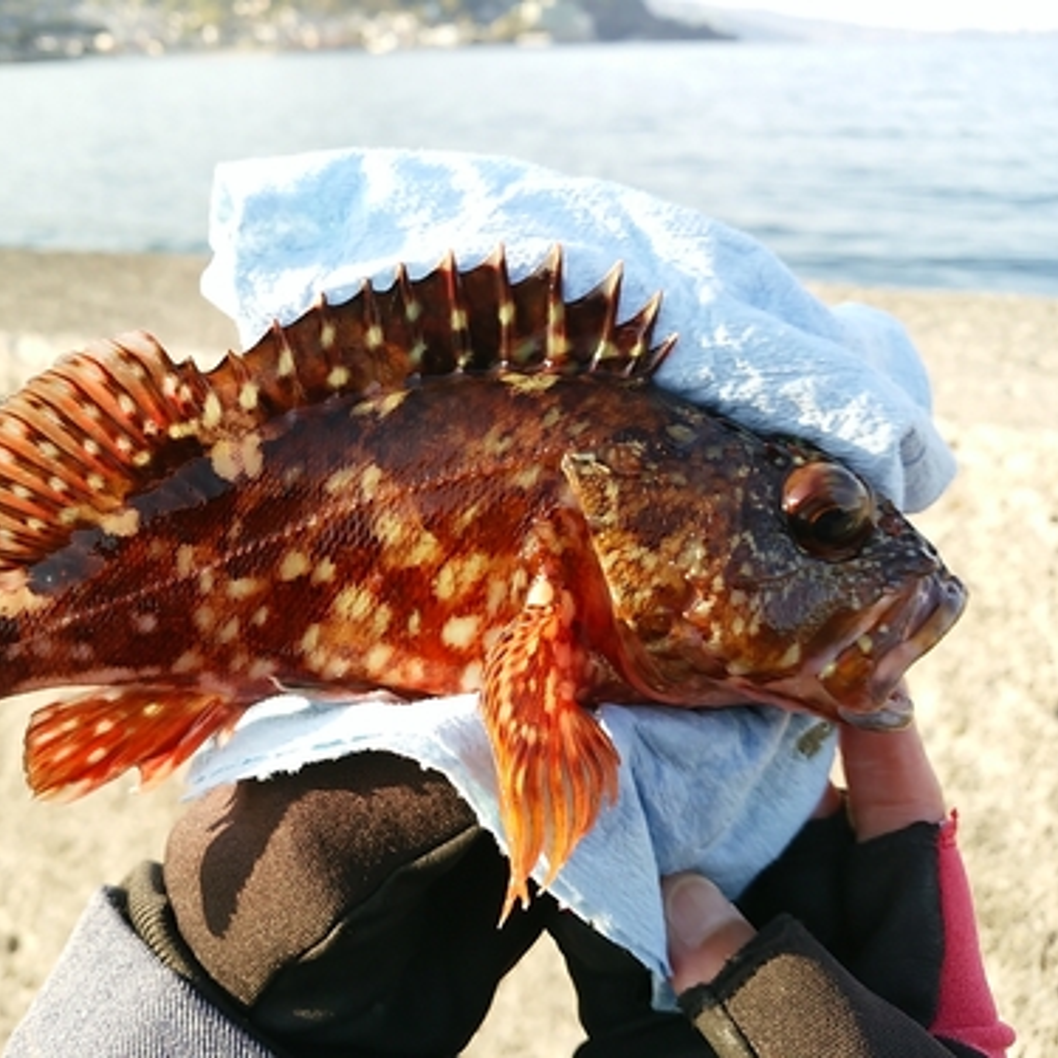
camera to the light blue towel distance pls
Report lengths in cm.
Answer: It's roughly 30.0 cm from the lens.
